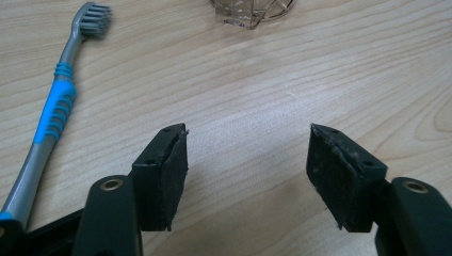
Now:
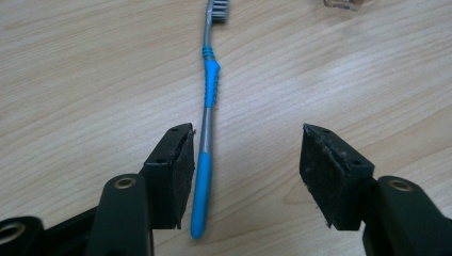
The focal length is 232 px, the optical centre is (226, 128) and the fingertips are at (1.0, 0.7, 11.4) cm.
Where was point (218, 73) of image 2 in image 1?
[71, 97]
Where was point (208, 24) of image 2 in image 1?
[73, 37]
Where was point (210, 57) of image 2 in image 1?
[63, 76]
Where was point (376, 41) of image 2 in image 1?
[278, 63]
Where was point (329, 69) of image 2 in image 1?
[220, 95]
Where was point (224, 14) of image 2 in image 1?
[96, 26]
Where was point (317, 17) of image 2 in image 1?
[214, 36]
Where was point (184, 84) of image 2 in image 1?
[27, 111]
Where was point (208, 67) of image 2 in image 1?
[53, 90]
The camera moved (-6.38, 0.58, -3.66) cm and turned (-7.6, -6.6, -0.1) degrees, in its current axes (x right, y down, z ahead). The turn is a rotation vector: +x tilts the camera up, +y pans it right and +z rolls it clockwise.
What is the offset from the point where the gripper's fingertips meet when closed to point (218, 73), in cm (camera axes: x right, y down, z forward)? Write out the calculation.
Match in image 1: (71, 97)
Lens distortion: small
With the camera's turn undone = (71, 97) rotated by (7.6, 6.6, 0.1) degrees = (104, 68)
Shift in x = 104 − 218 = -114 px
Pixels from centre = 104 − 226 = -122 px
Depth = (focal length × move right − pixels from centre × move ahead) / shift = (232 × (-6.38) − (-122) × (-3.66)) / (-114) = (-1480.16 − 446.52) / (-114) = -1926.68 / (-114) = 16.9 cm
Right of the camera = (x − centre x) × depth / focal length = (218 − 226) × 16.9 / 232 = -0.6 cm
Down from the camera = (y − centre y) × depth / focal length = (73 − 128) × 16.9 / 232 = -4.0 cm
From the fingertips = (right, down, depth) − fingertips = (-0.6, -4.0, 16.9) − (1.0, 0.7, 11.4) = (-1.6, -4.7, 5.5) cm
Would the fingertips close on that exact spot? no
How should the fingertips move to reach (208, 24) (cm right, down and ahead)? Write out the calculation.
Match in image 1: (73, 37)
Lens distortion: small
With the camera's turn undone = (73, 37) rotated by (7.6, 6.6, 0.1) degrees = (101, 7)
Shift in x = 101 − 208 = -107 px
Pixels from centre = 101 − 226 = -125 px
Depth = (focal length × move right − pixels from centre × move ahead) / shift = (232 × (-6.38) − (-125) × (-3.66)) / (-107) = (-1480.16 − 457.5) / (-107) = -1937.66 / (-107) = 18.1 cm
Right of the camera = (x − centre x) × depth / focal length = (208 − 226) × 18.1 / 232 = -1.4 cm
Down from the camera = (y − centre y) × depth / focal length = (24 − 128) × 18.1 / 232 = -8.1 cm
From the fingertips = (right, down, depth) − fingertips = (-1.4, -8.1, 18.1) − (1.0, 0.7, 11.4) = (-2.4, -8.8, 6.7) cm
Would the fingertips close on that exact spot? no
